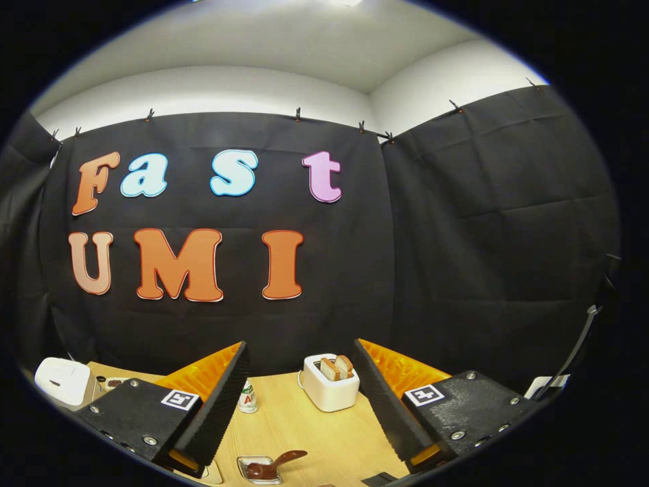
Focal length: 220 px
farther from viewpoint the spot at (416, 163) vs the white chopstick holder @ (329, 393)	the spot at (416, 163)
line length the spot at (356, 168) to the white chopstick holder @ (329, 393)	1.061 metres
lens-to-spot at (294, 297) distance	0.853 metres
